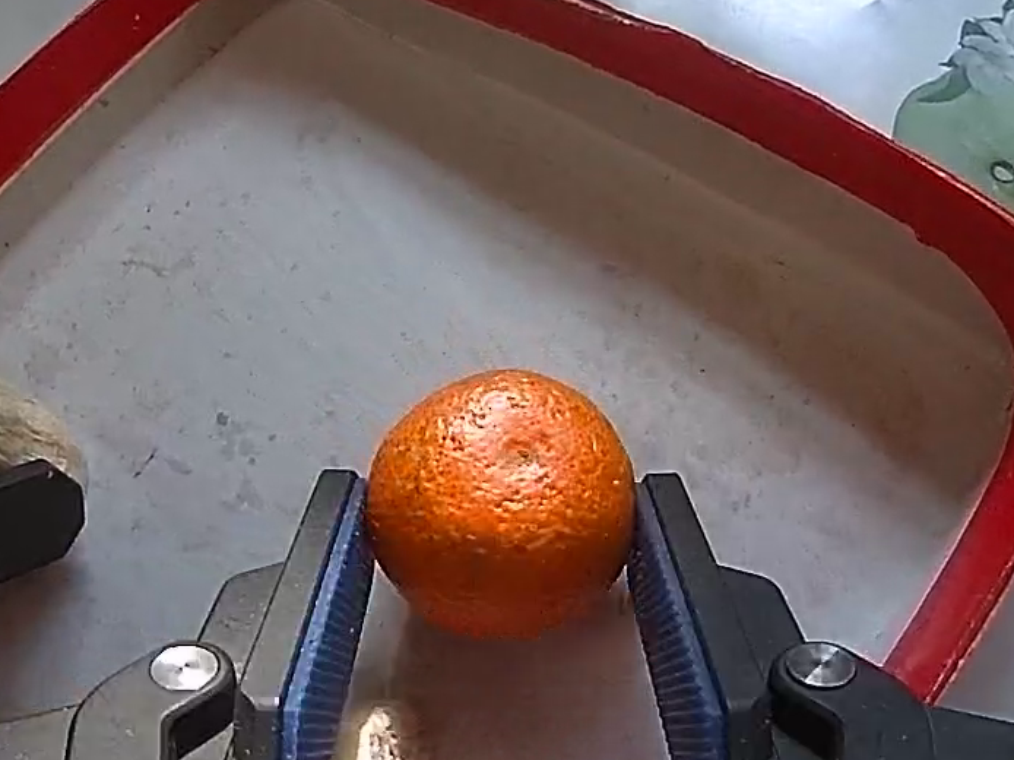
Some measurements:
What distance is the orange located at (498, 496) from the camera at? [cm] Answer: 10.6 cm
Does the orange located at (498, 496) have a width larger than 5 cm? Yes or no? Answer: no
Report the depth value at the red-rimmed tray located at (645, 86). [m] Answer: 0.157 m
